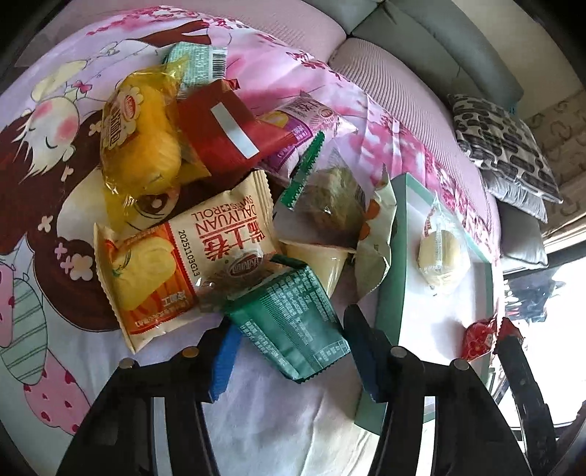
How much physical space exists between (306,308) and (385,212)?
0.08 metres

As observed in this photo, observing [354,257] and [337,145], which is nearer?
[354,257]

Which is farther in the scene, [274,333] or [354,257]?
[354,257]

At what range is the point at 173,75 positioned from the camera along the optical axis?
9.2 cm

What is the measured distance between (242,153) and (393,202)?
0.10 m

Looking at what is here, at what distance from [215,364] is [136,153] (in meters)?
0.10

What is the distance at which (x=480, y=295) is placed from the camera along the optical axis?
0.28 m

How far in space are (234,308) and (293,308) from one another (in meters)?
0.03

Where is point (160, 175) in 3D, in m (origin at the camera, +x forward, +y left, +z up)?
(0.096, 0.067, 0.039)

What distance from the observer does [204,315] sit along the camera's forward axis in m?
0.10

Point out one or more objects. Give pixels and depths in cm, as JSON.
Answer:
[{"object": "orange Swiss-roll packet", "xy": [176, 267], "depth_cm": 8.8}, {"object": "red packet", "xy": [220, 128], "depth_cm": 10.6}, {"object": "green packet", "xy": [293, 322], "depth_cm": 10.1}, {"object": "yellow cake packet", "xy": [143, 143], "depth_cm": 8.3}]

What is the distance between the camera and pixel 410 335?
18.0cm

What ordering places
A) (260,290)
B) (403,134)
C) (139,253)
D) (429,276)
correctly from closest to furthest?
(139,253)
(260,290)
(429,276)
(403,134)

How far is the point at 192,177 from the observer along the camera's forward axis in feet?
0.35

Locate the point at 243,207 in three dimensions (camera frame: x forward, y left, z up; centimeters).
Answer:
(10.5, 2.3, 2.2)

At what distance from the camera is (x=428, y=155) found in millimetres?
296

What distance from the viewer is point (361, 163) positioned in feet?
0.67

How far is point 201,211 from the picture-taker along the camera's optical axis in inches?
3.71
